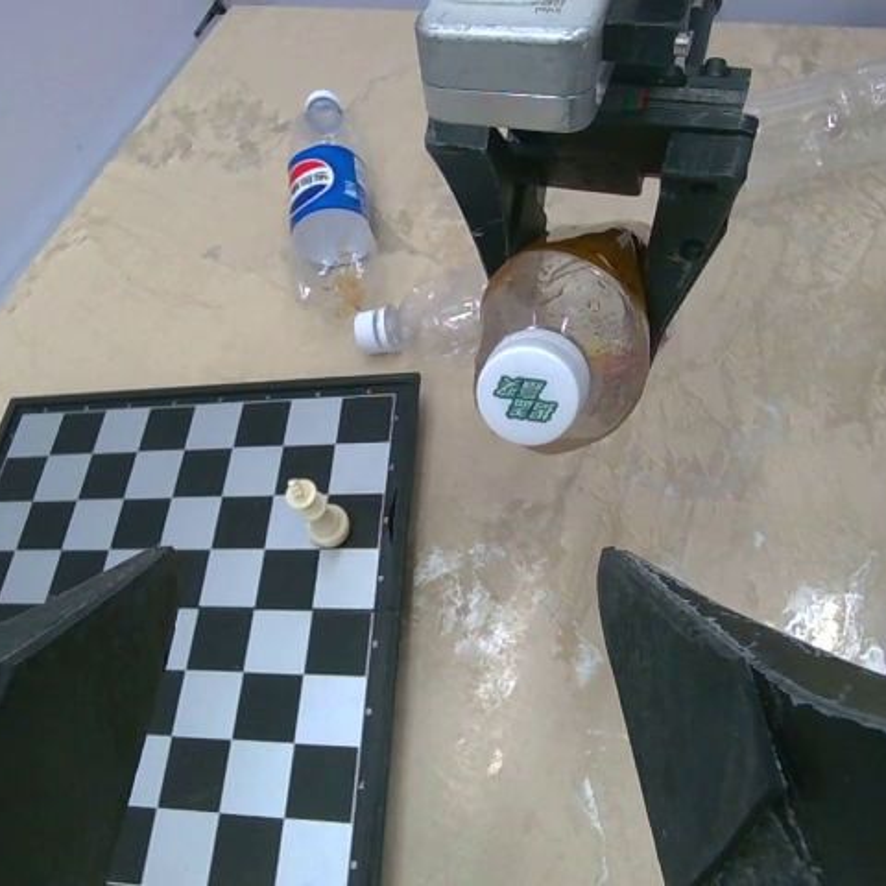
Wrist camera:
### In image terms, is the needed movement of the chessboard at (x=263, y=765) to the left or to the right to align it with the gripper?
Right

### In the camera view, which horizontal direction from the gripper is the white cap at (x=534, y=379) in?
Right

### From the viewpoint of the camera, is the white cap at (x=534, y=379) to the right or left of the bottle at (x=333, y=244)?
Right

